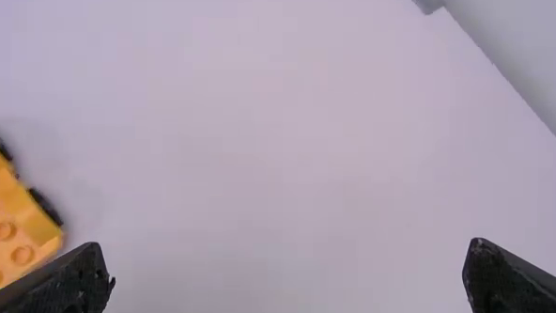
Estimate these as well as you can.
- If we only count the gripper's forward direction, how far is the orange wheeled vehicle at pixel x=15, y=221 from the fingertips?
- 2.9 inches
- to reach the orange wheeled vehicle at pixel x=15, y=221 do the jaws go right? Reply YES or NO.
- NO
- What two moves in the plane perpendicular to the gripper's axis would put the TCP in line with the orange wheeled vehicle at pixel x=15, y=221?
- 5.4 inches left; 2.0 inches down
